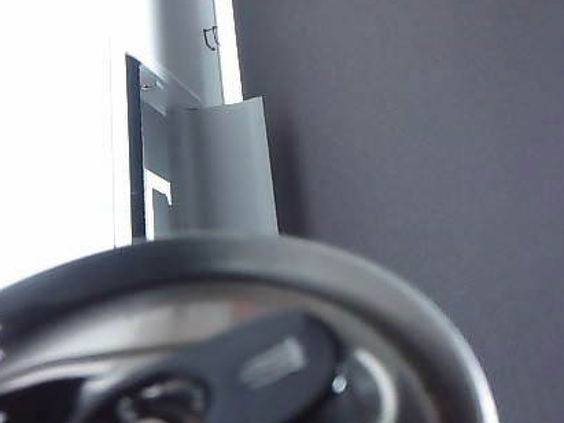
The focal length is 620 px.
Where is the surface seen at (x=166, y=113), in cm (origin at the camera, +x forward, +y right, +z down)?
(44.0, -8.1, -6.9)

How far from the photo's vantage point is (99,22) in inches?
15.26

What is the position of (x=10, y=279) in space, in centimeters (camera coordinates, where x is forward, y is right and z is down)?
(27.3, -11.6, 2.9)

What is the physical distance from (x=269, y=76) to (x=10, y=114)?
0.25 meters

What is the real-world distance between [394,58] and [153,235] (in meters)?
0.23

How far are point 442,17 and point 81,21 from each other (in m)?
0.26

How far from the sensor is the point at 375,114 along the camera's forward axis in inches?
18.10

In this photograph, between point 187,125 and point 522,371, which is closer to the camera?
point 522,371

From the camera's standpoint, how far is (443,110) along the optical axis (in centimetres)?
44.0

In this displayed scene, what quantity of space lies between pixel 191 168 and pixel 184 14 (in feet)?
0.47

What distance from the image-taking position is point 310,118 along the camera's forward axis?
0.48 m

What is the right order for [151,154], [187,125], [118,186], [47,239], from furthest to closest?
[187,125]
[151,154]
[118,186]
[47,239]

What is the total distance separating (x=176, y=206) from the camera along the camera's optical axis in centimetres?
41.9

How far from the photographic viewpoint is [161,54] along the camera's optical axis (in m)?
0.45

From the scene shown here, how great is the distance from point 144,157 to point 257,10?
0.670ft

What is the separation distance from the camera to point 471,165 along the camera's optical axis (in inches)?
16.61

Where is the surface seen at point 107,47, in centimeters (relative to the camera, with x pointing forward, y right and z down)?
(39.1, -10.8, -10.2)

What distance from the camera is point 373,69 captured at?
1.544 feet

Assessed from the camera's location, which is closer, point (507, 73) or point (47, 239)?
point (47, 239)

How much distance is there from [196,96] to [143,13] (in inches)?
2.89

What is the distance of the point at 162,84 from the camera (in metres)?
0.44

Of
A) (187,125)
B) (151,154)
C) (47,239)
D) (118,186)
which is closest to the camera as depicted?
(47,239)
